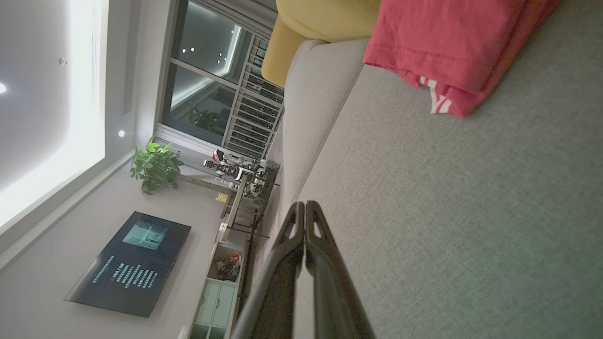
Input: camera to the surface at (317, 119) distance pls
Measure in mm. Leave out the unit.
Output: 712
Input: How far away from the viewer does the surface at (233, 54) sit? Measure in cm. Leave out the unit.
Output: 346.9
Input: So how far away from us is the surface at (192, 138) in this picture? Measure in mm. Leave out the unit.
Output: 3950
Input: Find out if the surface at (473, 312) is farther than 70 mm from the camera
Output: Yes.
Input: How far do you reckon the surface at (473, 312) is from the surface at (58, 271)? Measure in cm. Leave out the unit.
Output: 330.2
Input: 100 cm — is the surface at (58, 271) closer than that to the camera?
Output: No.
